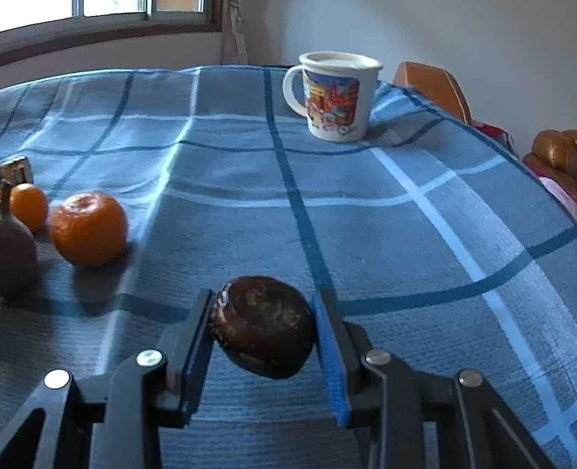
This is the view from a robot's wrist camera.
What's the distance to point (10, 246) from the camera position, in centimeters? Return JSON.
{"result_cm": 11.0}
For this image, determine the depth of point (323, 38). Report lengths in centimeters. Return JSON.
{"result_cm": 210.7}
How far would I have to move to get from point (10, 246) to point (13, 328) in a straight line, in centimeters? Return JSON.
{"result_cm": 4.3}
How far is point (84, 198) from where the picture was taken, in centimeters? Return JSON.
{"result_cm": 15.1}
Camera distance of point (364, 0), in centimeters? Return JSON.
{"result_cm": 181.5}
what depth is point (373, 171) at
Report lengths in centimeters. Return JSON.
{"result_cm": 28.8}
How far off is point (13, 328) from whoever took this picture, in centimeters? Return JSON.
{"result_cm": 11.0}
